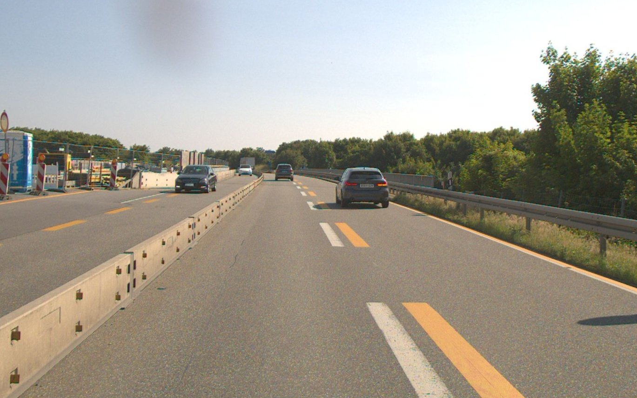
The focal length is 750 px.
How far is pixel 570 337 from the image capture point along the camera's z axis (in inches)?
281

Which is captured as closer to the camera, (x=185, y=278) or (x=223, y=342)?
(x=223, y=342)

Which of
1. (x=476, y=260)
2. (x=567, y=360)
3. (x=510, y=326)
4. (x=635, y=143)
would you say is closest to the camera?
(x=567, y=360)

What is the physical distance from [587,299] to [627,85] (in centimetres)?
1892

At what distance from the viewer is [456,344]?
679cm

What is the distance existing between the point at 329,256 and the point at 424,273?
244 cm

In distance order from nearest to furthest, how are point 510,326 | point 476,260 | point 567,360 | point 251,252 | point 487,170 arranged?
point 567,360 < point 510,326 < point 476,260 < point 251,252 < point 487,170

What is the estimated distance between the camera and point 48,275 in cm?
1037

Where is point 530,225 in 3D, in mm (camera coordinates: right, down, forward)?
(4830, 571, 17242)

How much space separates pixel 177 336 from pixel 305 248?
7.61 metres

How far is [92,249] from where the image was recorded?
1357cm

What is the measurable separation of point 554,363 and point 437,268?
18.3 feet

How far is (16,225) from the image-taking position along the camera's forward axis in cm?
1766

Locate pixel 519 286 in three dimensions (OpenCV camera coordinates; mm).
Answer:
(2644, 1102, 10013)

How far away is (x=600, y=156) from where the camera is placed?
22503 millimetres

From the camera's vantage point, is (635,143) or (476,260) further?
(635,143)

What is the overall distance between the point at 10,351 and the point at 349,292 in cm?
538

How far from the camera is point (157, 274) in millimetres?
10155

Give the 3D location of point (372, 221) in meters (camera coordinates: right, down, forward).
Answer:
(1.49, 0.60, 20.94)

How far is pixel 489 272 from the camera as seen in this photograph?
11330 millimetres

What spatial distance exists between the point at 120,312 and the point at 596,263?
26.3 ft

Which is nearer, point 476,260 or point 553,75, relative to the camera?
point 476,260

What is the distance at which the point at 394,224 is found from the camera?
20209 millimetres
